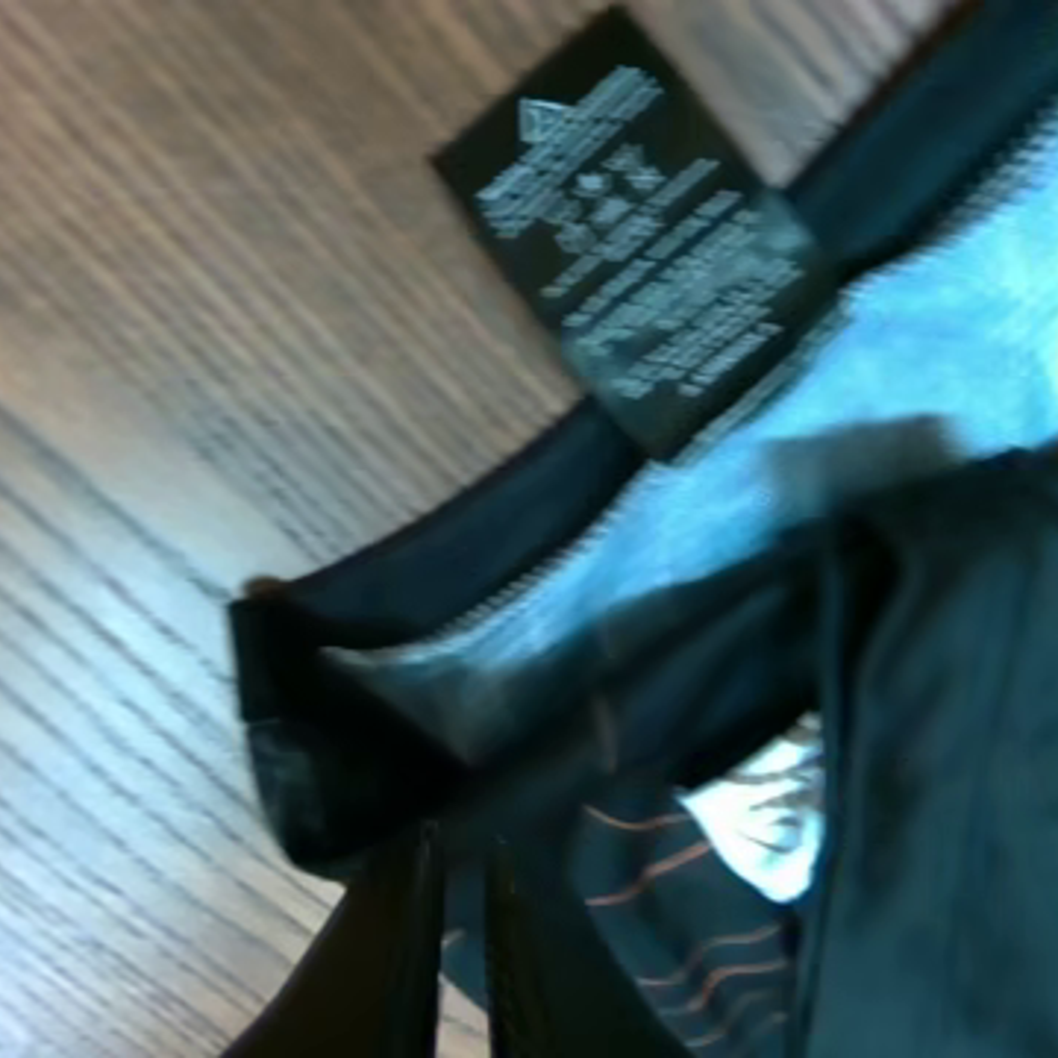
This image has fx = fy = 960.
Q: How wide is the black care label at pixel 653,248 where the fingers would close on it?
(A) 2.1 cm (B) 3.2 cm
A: B
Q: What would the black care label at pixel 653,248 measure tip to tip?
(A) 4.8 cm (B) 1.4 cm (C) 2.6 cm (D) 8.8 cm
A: A
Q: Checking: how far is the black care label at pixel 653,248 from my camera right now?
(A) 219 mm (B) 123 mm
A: B
